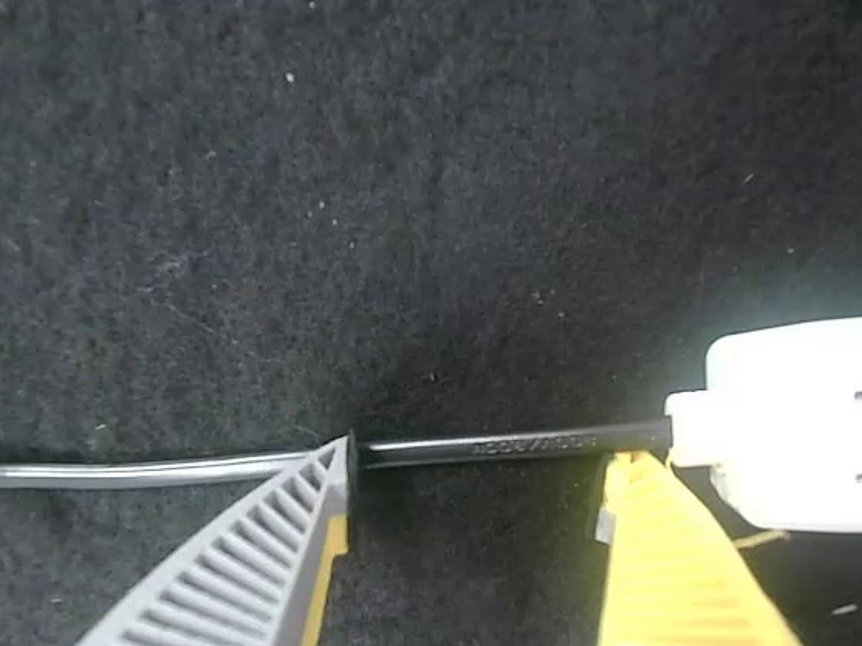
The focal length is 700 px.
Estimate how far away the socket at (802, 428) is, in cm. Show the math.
True size ≈ 3.0 cm
Edges: (802, 324), (802, 530)
Apparent size = 530 - 324 = 206 px
Distance from the camera = focal length · true size / apparent size = 700 · 3.0 / 206 = 10.2 cm
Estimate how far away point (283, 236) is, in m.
0.118
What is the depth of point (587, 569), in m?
0.123
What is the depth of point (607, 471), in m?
0.114
